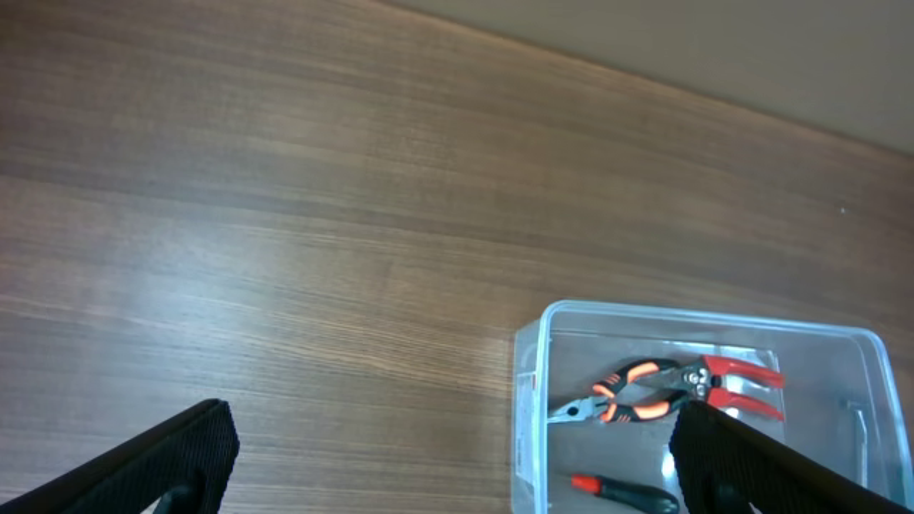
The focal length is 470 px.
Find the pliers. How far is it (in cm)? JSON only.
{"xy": [693, 379], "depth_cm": 43.6}
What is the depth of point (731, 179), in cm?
52.9
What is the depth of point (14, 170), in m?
0.38
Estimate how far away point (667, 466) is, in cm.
43.0
